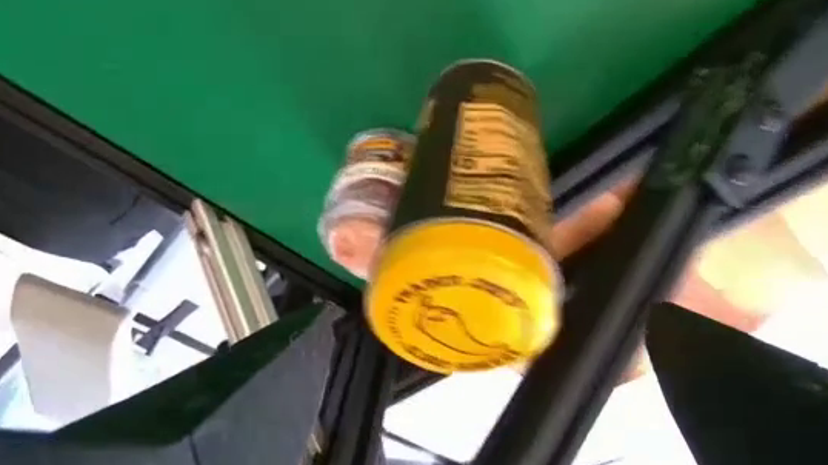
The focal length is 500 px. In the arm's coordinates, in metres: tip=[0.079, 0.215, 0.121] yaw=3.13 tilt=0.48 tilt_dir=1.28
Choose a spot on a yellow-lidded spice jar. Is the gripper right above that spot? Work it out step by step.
Yellow-lidded spice jar: at (468, 254)
Going straight down, the gripper lands at: (505, 251)
Gap right in the picture ≈ -0.009 m
Gap up in the picture ≈ -0.002 m
Picture right, in the arm's axes = (cos(yaw), sin(yaw)) = (cos(3.13), sin(3.13)) = (-1.000, 0.012)
Picture up, in the arm's axes = (-sin(yaw), cos(yaw)) = (-0.012, -1.000)
Move = gap right × picture right + gap up × picture up = -0.009 × (-1.000, 0.012) + (-0.002) × (-0.012, -1.000) = (0.009, 0.002) m
New position = tip + move = (0.079, 0.215) + (0.009, 0.002) = (0.088, 0.217) m
Length of the move = √(0.009² + 0.002²) = 0.009 m
Lined up (within 0.02 m)? 0.009 < 0.02, so yes
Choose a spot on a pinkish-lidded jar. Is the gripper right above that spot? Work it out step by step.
Pinkish-lidded jar: at (363, 208)
Going straight down, the gripper lands at: (505, 251)
Gap right in the picture ≈ -0.054 m
Gap up in the picture ≈ -0.038 m, after correcting for the viewing angle (in raw pixels, the point is above the landing spot)
Picture right, in the arm's axes = (cos(yaw), sin(yaw)) = (cos(3.13), sin(3.13)) = (-1.000, 0.012)
Picture up, in the arm's axes = (-sin(yaw), cos(yaw)) = (-0.012, -1.000)
Move = gap right × picture right + gap up × picture up = -0.054 × (-1.000, 0.012) + (-0.038) × (-0.012, -1.000) = (0.054, 0.037) m
New position = tip + move = (0.079, 0.215) + (0.054, 0.037) = (0.133, 0.252) m
Length of the move = √(0.054² + 0.037²) = 0.065 m
Lined up (within 0.02 m)? 0.065 ≥ 0.02, so no
